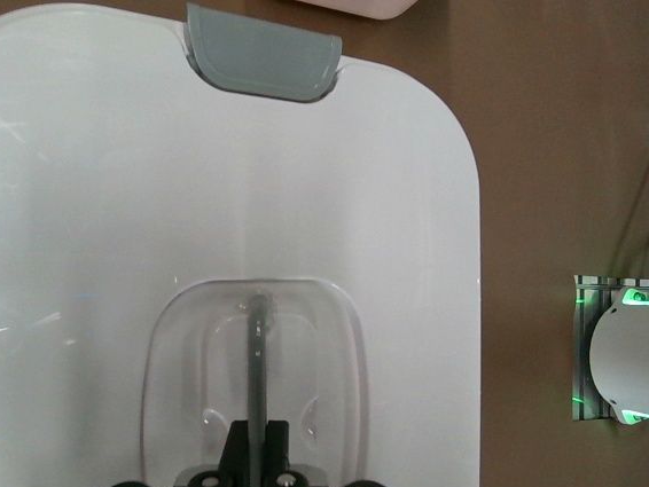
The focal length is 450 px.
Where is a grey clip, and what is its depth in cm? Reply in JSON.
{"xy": [242, 54], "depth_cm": 18.8}
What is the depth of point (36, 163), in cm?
16.2
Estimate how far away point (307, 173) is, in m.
0.20
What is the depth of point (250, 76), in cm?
18.9
